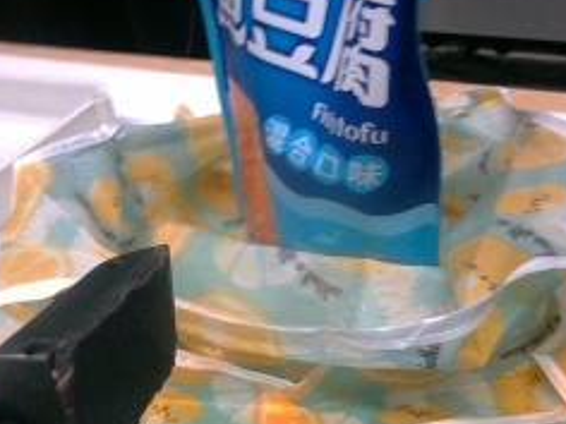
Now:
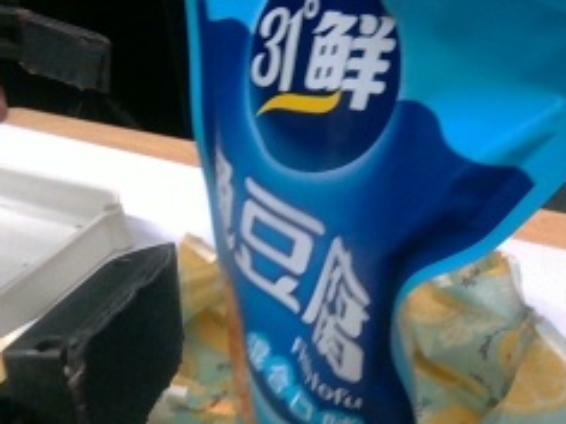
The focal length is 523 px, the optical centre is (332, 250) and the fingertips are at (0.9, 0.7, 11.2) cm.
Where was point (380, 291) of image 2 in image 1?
out of view
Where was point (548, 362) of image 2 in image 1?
[547, 138]
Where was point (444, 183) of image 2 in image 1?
out of view
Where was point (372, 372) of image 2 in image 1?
[398, 91]
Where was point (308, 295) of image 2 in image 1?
[325, 58]
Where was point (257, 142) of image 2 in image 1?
out of view
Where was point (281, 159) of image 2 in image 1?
out of view
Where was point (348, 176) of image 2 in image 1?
out of view
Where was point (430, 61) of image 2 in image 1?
out of view
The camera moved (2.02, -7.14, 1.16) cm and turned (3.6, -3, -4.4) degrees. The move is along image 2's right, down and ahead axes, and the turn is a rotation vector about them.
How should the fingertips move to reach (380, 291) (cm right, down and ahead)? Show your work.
Same point in image 1: out of view, so can't triangulate
Estimated depth ≈ 13.3 cm
Right of the camera = (x - centre x) * depth / focal length = (380 - 332) * 13.3 / 523 = 1.2 cm
Down from the camera = (y - centre y) * depth / focal length = (291 - 250) * 13.3 / 523 = 1.0 cm
Offset = (right, down, depth) - fingertips = (1.2, 1.0, 13.3) - (0.9, 0.7, 11.2) = (0.3, 0.3, 2.1) cm
Would closing now pinch that exact spot? no
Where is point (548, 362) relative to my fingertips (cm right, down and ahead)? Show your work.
Same point in image 1: (547, 138)
Lens distortion: small
With the camera's turn undone = (547, 138) rotated by (-3.6, 3, 4.4) degrees = (584, 188)
Shift in y = 188 - 362 = -174 px
Pixels from centre = 188 - 250 = -62 px
Depth = (focal length * move down - pixels from centre * move ahead) / shift = (523 * (-7.14) - (-62) * 1.16) / (-174) = (-3734.22 - (-71.92)) / (-174) = -3662.3 / (-174) = 21.0 cm
Right of the camera = (x - centre x) * depth / focal length = (548 - 332) * 21.0 / 523 = 8.7 cm
Down from the camera = (y - centre y) * depth / focal length = (362 - 250) * 21.0 / 523 = 4.5 cm
Offset = (right, down, depth) - fingertips = (8.7, 4.5, 21.0) - (0.9, 0.7, 11.2) = (7.8, 3.8, 9.8) cm
Would closing now pinch that exact spot? no
